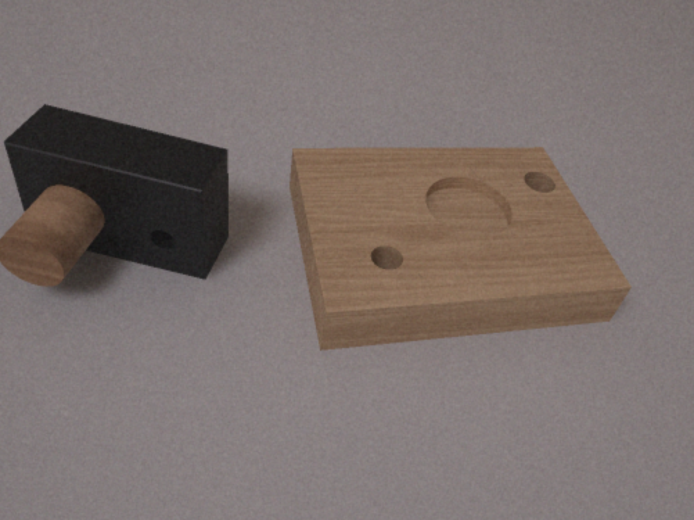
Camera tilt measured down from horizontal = 46 degrees
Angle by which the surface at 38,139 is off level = 0 degrees
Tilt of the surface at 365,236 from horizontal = 0 degrees
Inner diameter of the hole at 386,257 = 11 mm
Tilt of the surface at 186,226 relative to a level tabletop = 90 degrees
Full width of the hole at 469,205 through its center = 34 mm
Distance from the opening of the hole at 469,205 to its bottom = 6 mm
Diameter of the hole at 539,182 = 14 mm
